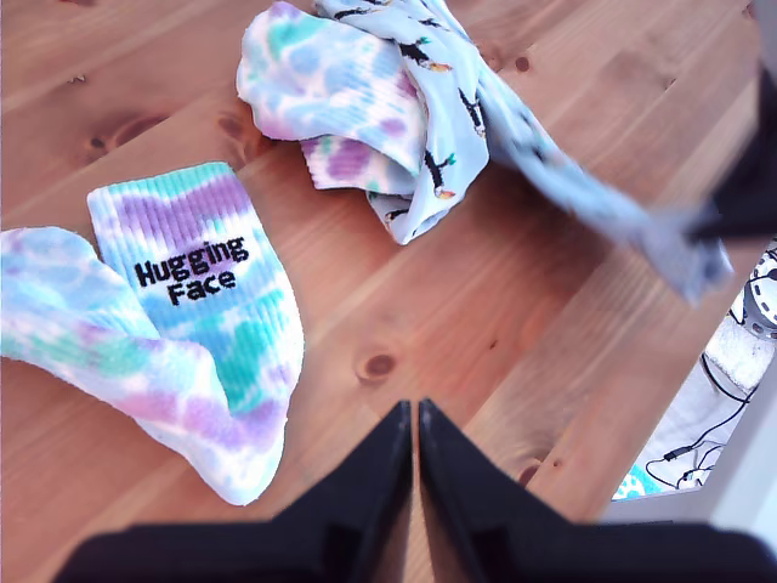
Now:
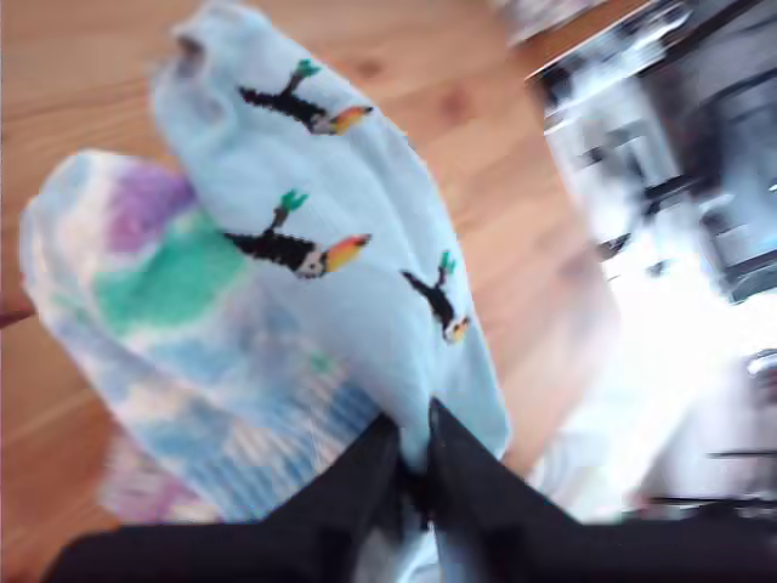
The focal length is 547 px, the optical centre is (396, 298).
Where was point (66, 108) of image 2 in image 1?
out of view
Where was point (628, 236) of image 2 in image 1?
out of view
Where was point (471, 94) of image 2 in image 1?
out of view
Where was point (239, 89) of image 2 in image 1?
out of view
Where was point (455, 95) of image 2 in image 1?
out of view
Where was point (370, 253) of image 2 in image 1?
out of view
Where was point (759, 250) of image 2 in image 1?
out of view
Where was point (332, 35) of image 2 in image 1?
out of view
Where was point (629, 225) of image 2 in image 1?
out of view
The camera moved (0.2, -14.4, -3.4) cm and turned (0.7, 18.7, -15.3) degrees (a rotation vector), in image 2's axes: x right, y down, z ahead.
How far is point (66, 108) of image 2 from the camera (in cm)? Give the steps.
Match in image 1: out of view, so can't triangulate
Depth by eye ≈ 31.4 cm
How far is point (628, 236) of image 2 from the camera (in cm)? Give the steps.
Match in image 1: out of view, so can't triangulate
Depth by eye ≈ 241.0 cm
